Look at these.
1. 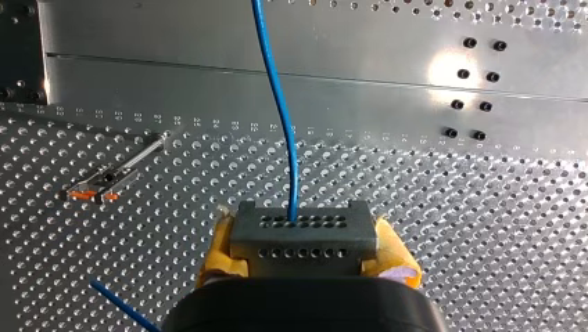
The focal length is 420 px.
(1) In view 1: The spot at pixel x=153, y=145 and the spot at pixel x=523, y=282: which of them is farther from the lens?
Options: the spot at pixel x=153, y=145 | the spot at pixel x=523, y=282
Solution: the spot at pixel x=523, y=282
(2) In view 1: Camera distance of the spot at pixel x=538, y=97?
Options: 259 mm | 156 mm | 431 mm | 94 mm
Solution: 431 mm
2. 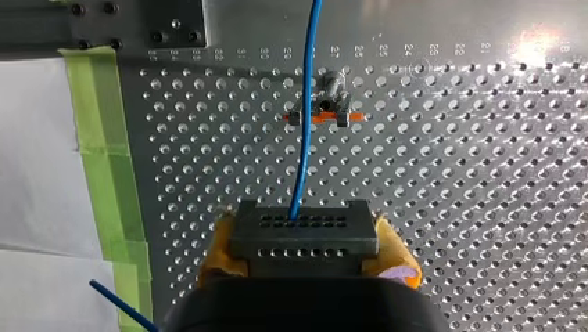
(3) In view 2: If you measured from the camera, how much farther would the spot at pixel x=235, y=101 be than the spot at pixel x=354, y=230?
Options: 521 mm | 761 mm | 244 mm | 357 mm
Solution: 244 mm
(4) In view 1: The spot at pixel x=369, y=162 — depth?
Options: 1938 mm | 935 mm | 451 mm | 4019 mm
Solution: 451 mm
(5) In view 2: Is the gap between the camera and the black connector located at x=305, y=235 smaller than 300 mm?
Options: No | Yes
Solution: Yes
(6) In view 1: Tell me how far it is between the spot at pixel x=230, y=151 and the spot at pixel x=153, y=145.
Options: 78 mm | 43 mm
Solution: 78 mm
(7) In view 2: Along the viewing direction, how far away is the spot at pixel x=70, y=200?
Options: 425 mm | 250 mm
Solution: 425 mm
